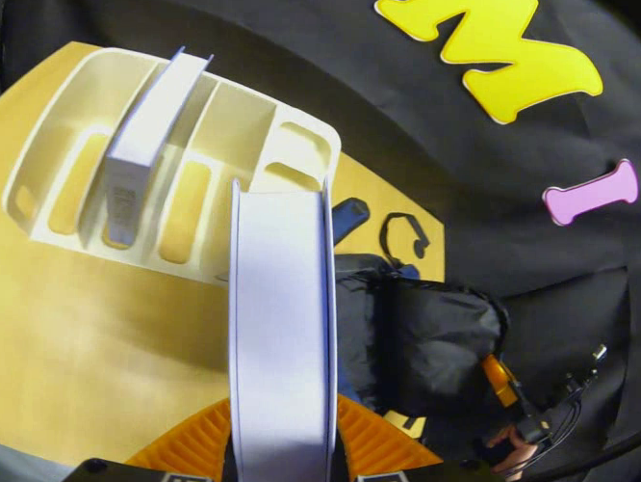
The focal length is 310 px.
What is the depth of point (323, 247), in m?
0.11
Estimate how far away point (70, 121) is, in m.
0.24
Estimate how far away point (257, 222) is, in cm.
10.9
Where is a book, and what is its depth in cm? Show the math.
Position in the image: (279, 344)
Endpoints: (228, 360), (336, 358)
Apparent span = √((336 − 228)² + (360 − 358)²) = 108 px
Real span ≈ 3.7 cm
Depth = focal length × real span / apparent span = 310 × 3.7 / 108 = 10.6 cm
